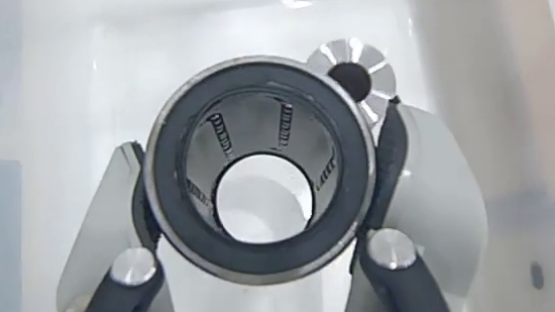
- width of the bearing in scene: 51 mm.
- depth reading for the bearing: 102 mm.
